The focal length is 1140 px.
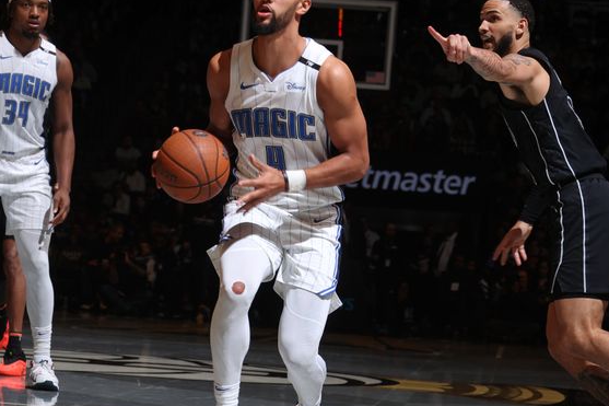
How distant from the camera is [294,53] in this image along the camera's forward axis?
4.45 meters

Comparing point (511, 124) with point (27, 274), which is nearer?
point (511, 124)

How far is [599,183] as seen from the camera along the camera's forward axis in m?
4.71

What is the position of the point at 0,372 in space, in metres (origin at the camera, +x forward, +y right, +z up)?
(6.47, -1.72, -0.96)

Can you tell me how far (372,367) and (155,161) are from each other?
4730mm

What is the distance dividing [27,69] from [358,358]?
4.34 m

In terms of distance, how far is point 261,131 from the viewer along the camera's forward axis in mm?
4482

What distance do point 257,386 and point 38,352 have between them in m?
1.35

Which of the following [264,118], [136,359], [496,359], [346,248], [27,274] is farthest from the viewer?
[346,248]

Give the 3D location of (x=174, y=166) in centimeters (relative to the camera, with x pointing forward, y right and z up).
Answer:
(431, -49, 14)

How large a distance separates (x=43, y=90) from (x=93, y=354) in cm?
255

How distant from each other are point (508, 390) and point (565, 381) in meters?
1.14

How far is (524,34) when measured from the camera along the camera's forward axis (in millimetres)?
4796

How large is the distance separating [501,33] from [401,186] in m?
10.1

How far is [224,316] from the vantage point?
14.1 ft

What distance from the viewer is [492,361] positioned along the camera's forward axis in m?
10.2

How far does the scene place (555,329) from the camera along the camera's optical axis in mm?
4665

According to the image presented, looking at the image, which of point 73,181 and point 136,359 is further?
point 73,181

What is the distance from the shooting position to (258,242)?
14.4 feet

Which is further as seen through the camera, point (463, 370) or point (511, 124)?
point (463, 370)

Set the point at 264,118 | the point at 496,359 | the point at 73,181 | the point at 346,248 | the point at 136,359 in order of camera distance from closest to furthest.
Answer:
the point at 264,118
the point at 136,359
the point at 496,359
the point at 346,248
the point at 73,181

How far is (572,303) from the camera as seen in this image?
4587mm

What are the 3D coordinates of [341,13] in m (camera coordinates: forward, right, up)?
(12.41, 0.40, 2.05)
